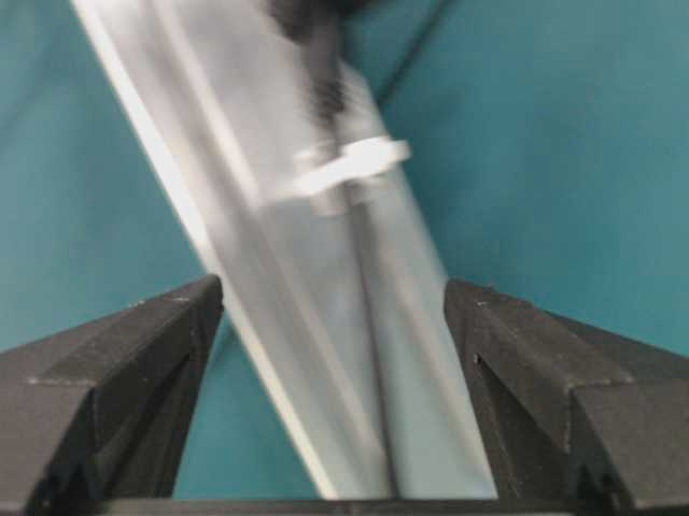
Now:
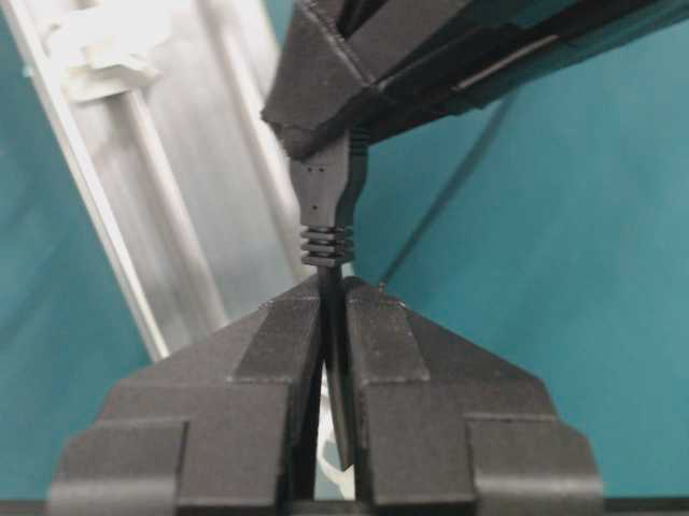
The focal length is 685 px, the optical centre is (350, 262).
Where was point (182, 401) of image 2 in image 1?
moved
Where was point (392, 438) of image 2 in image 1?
on the gripper
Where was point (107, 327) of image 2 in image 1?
[81, 137]
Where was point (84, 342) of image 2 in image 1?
[61, 151]
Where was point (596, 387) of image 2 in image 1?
[631, 206]
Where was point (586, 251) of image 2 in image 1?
[602, 54]
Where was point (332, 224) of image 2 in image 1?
moved
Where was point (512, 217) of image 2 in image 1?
[509, 19]
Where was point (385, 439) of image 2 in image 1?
on the gripper
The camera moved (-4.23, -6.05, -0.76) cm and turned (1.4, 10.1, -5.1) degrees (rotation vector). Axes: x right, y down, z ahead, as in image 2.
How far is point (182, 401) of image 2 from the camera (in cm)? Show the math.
Same point in image 1: it moved, so can't triangulate
Depth by eye ≈ 7.7 cm
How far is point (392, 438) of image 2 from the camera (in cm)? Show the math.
Same point in image 1: it moves with the camera, so can't triangulate
Depth by eye ≈ 7.3 cm
